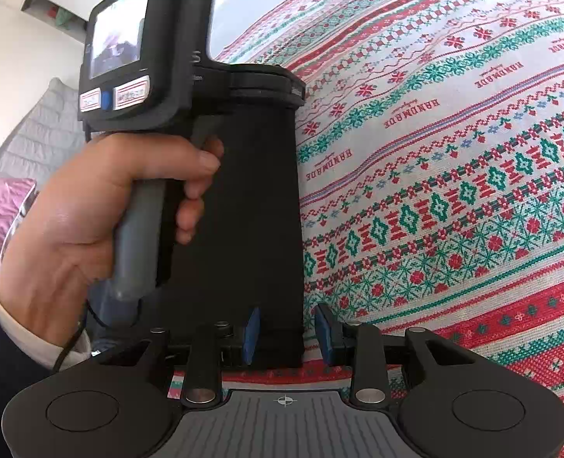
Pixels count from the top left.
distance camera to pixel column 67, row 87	1.440 meters.
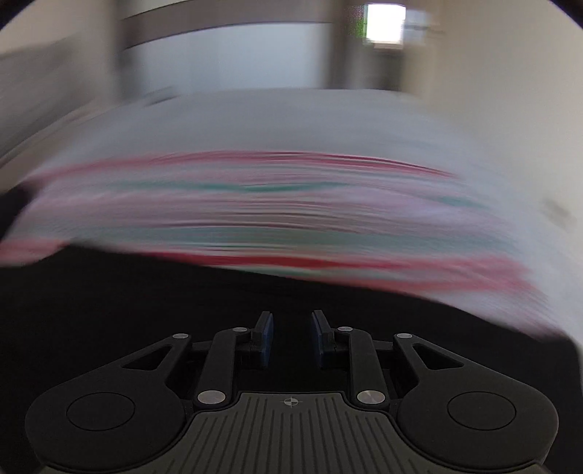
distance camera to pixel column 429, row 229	0.327 meters.
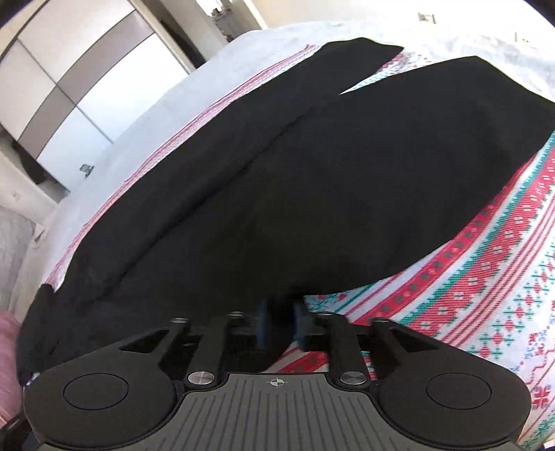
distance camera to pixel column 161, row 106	0.951 meters.
